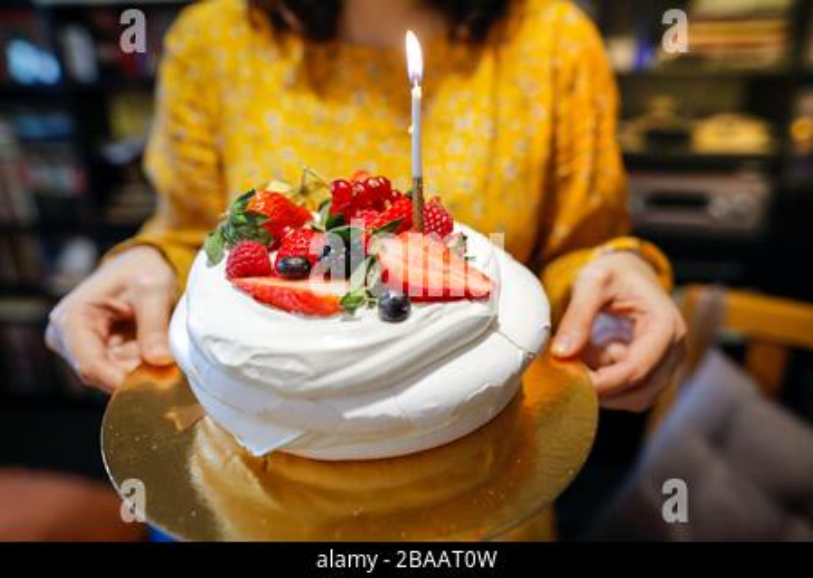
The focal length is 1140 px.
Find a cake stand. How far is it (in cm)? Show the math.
Position in the image: (351, 490)
Edge pixels: (109, 472), (579, 468)
Size in pixels = √((579 − 109)² + (472 − 468)²) = 470 px
Physical size ≈ 20.4 cm
Depth = focal length × physical size / size in pixels = 1140 × 20.4 / 470 = 49.5 cm
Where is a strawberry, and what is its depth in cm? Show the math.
Position in the image: (429, 270)
Edge pixels: (378, 251), (490, 293)
Size in pixels = √((490 − 378)² + (293 − 251)²) = 120 px
Physical size ≈ 5.3 cm
Depth = focal length × physical size / size in pixels = 1140 × 5.3 / 120 = 50.4 cm
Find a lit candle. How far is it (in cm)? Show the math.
Position in the image: (416, 127)
Edge pixels: (411, 31), (420, 232)
Size in pixels = √((420 − 411)² + (232 − 31)²) = 201 px
Physical size ≈ 8.4 cm
Depth = focal length × physical size / size in pixels = 1140 × 8.4 / 201 = 47.6 cm
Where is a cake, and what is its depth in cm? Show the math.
Position in the image: (355, 324)
Edge pixels: (174, 316), (546, 331)
Size in pixels = √((546 − 174)² + (331 − 316)²) = 372 px
Physical size ≈ 16.3 cm
Depth = focal length × physical size / size in pixels = 1140 × 16.3 / 372 = 50.0 cm
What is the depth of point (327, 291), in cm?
49.6
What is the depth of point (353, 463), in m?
0.509
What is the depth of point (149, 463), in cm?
49.3
